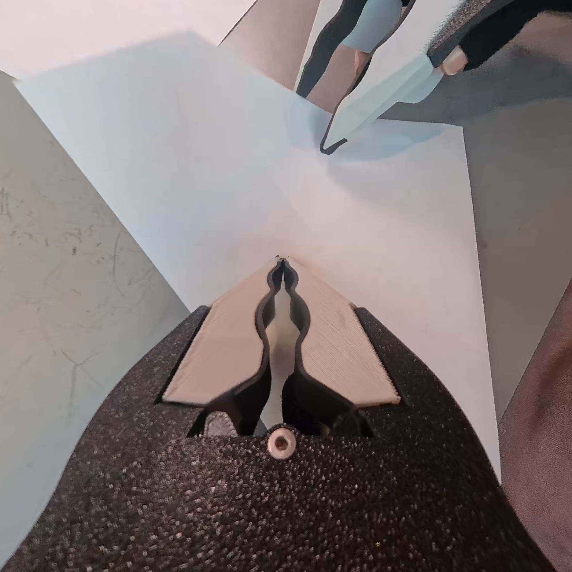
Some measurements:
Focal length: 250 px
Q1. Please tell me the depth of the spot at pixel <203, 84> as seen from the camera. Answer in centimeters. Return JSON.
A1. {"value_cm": 19.4}

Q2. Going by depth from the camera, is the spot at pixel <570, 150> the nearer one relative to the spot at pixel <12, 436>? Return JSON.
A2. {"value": false}

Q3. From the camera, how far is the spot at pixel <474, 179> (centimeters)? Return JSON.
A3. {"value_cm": 16.1}

